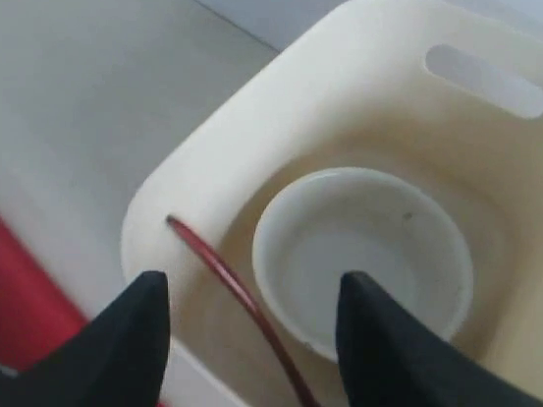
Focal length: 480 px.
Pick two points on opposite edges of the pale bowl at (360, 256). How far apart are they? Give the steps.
Physical span ≈ 13.5 cm
Edge pixels: (255, 279), (464, 240)
Span in pixels = sqrt((464 - 255)^2 + (279 - 240)^2) = 213 px
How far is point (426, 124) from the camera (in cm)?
34.9
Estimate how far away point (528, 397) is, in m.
0.069
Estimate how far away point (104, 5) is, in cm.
51.2
